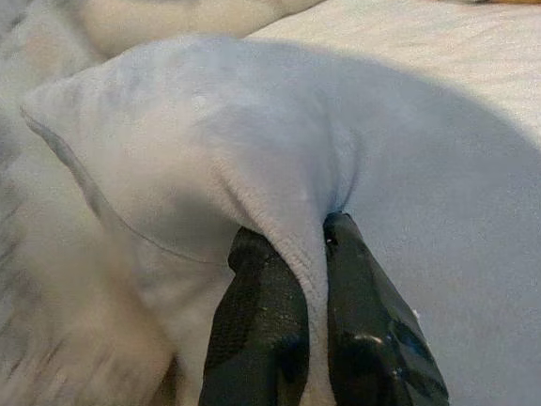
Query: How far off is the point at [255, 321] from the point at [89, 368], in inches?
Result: Looks like 8.6 inches.
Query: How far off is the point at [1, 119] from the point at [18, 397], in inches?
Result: Looks like 8.9 inches.
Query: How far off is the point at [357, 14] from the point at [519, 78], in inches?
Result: Looks like 18.3 inches.
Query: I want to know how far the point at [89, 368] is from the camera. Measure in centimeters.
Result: It's about 23.3 centimeters away.
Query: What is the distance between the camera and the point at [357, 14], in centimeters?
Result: It's about 91.8 centimeters away.
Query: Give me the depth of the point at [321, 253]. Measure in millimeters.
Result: Approximately 69 millimeters.
